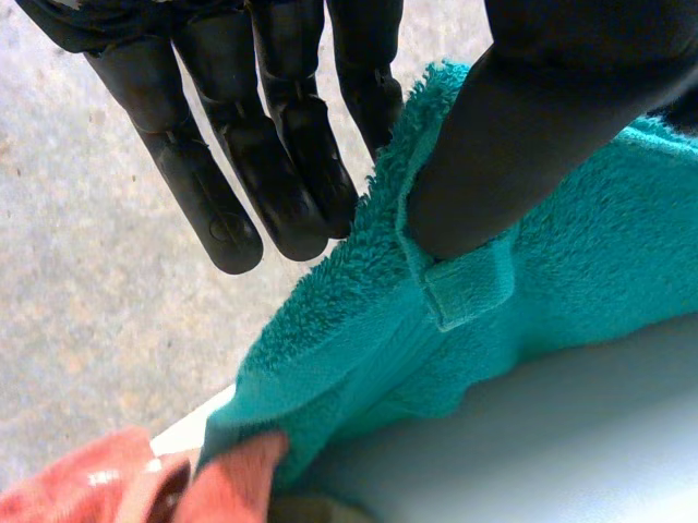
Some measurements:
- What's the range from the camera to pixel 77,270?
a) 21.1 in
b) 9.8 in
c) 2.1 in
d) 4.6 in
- a
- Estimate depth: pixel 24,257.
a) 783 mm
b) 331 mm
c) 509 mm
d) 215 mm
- c
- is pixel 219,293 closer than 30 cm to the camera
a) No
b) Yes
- a
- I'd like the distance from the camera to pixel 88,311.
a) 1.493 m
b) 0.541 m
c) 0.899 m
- b
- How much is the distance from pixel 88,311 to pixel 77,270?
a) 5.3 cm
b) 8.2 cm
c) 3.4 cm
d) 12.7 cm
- a
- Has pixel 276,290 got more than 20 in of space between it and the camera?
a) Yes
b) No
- a
